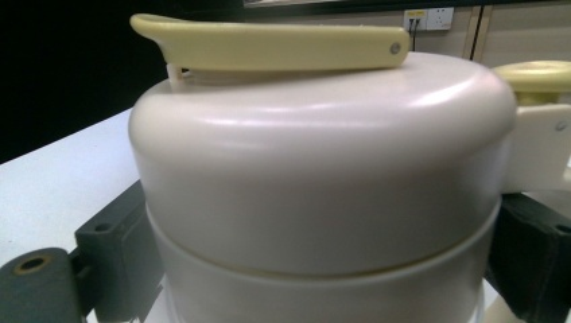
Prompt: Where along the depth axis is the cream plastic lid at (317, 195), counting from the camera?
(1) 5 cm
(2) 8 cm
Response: (1)

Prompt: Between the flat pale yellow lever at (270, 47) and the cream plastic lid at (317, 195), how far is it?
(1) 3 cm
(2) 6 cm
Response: (1)

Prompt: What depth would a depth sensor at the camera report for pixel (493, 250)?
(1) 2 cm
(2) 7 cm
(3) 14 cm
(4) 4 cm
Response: (2)

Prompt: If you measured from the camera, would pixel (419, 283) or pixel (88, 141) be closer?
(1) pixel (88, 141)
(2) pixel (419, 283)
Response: (2)

